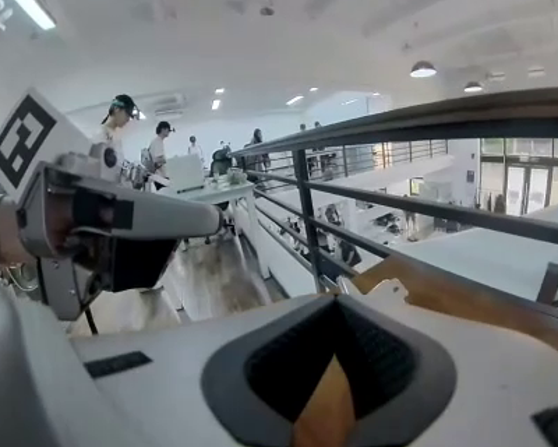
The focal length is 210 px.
pixel [228, 83] z distance from camera: 3.3 metres.
depth of pixel [236, 67]: 3.2 metres.
depth at pixel [290, 138]: 0.9 metres.
pixel [282, 143] z-depth: 1.0 metres.
pixel [413, 292] distance from viewpoint: 0.3 metres.
camera-nearest of pixel [221, 273] and pixel [189, 59]: Pixel [221, 273].
